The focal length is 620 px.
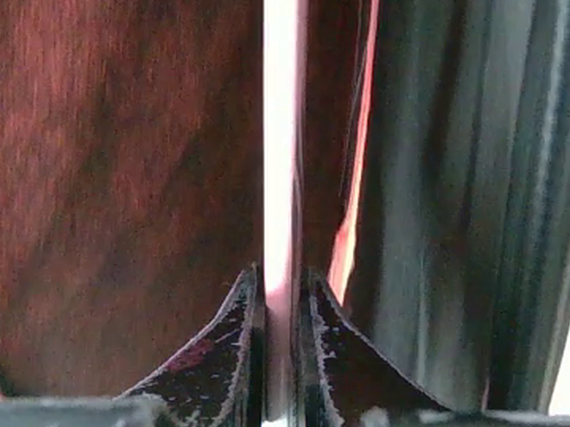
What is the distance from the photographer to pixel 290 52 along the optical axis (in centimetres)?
10.3

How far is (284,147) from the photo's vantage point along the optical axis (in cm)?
10.9

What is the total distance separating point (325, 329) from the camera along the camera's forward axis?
0.338 feet

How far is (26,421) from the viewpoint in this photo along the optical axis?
3.4 centimetres

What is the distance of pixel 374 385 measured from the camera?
0.081 metres

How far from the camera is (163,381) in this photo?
83mm
